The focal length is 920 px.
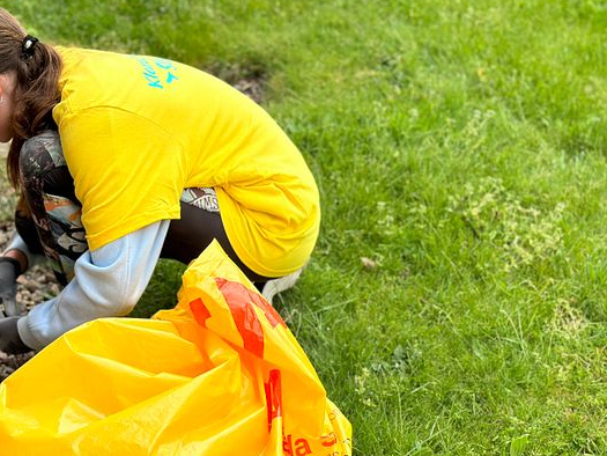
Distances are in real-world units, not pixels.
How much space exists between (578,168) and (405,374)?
127cm

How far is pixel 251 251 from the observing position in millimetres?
2502

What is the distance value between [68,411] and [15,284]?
816 millimetres

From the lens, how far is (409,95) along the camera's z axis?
383 centimetres

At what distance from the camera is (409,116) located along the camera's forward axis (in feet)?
12.1

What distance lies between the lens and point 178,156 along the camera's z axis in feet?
7.34

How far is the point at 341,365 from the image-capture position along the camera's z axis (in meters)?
2.66

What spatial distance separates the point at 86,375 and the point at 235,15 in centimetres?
265

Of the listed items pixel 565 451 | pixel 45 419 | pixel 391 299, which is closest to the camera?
pixel 45 419

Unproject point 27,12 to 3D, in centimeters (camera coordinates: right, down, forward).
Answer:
(-127, -99, 416)

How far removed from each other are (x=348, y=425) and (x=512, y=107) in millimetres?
1967

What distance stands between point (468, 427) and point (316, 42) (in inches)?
87.1

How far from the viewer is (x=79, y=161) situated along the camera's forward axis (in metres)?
2.13

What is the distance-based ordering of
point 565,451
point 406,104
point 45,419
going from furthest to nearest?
point 406,104, point 565,451, point 45,419

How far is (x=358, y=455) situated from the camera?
7.92 ft

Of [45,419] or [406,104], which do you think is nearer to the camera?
[45,419]

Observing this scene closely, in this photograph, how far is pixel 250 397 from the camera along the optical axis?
205cm

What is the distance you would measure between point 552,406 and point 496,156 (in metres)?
1.20

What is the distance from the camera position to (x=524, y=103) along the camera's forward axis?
3798 mm

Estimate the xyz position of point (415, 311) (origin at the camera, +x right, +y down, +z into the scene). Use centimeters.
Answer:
(35, 26, 288)

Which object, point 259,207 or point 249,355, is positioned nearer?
point 249,355

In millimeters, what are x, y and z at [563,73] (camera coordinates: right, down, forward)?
(1100, -654, 3944)

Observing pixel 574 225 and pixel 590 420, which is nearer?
pixel 590 420
